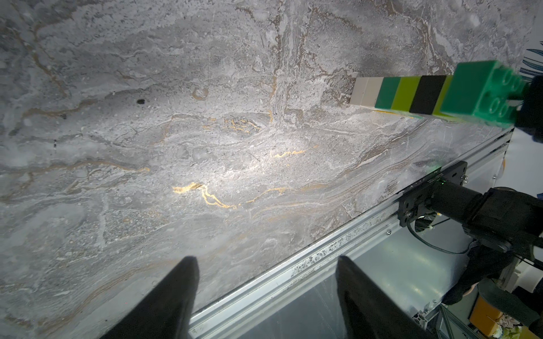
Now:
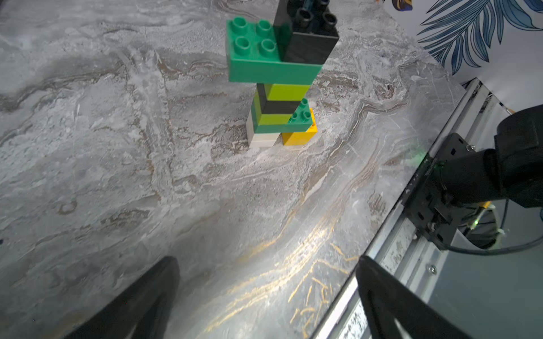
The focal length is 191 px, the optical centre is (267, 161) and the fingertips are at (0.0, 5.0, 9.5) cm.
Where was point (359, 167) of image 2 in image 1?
[401, 158]
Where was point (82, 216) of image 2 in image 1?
[210, 108]
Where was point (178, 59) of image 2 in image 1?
out of view
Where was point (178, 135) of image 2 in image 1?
[306, 60]
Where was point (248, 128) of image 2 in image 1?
[356, 85]
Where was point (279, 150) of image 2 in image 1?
[366, 118]
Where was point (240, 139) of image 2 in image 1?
[348, 93]
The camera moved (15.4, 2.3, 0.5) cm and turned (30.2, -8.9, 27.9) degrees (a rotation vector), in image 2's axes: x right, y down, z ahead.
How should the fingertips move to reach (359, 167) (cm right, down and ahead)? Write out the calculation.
Match in image 1: (401, 158)
Lens distortion: small
Corrected for the turn = (401, 158) rotated by (-30.2, 8.9, -27.9) degrees = (463, 182)
Parallax in x = 463 - 359 = 104 px
Pixels from centre = 463 - 267 = 196 px
Depth = (focal length * move right - pixels from centre * move ahead) / parallax = (191 * 15.4 - 196 * 0.5) / 104 = (2941.4 - 98) / 104 = 2843.4 / 104 = 27.3 cm
Right of the camera ≈ 13.1 cm
Down from the camera ≈ 0.7 cm
Offset = (right, down, depth) - fingertips = (13.1, 0.7, 27.3) - (0.0, 5.0, 9.5) = (13.1, -4.3, 17.8) cm
Would the fingertips close on that exact spot? no
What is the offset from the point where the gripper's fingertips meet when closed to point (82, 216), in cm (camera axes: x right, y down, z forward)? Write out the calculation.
Match in image 1: (210, 108)
Lens distortion: small
Corrected for the turn = (210, 108) rotated by (-30.2, 8.9, -27.9) degrees = (246, 233)
Parallax in x = 246 - 82 = 164 px
Pixels from centre = 246 - 267 = -21 px
Depth = (focal length * move right - pixels from centre * move ahead) / parallax = (191 * 15.4 - (-21) * 0.5) / 164 = (2941.4 - (-10.5)) / 164 = 2951.9 / 164 = 18.0 cm
Right of the camera ≈ -17.5 cm
Down from the camera ≈ 4.9 cm
Offset = (right, down, depth) - fingertips = (-17.5, 4.9, 18.0) - (0.0, 5.0, 9.5) = (-17.5, -0.1, 8.5) cm
Would the fingertips close on that exact spot? no
